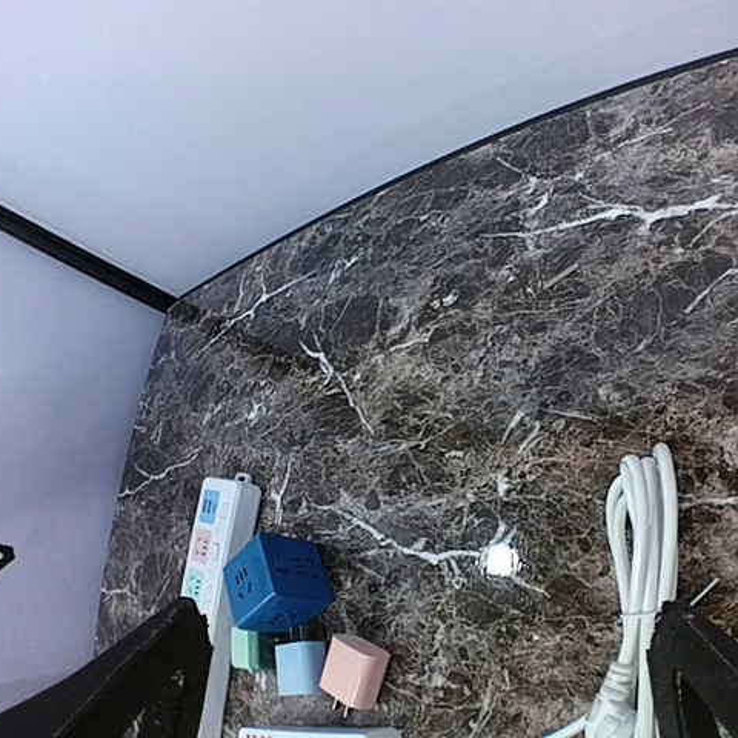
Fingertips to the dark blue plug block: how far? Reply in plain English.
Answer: Straight-line range from the fingertips to the dark blue plug block: 0.298 m.
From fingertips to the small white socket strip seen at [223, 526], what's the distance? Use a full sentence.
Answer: The gap between the jaw tips and the small white socket strip seen at [223, 526] is about 0.430 m.
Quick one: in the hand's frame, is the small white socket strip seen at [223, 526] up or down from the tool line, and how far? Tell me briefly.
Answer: The gripper should go 0.247 m down.
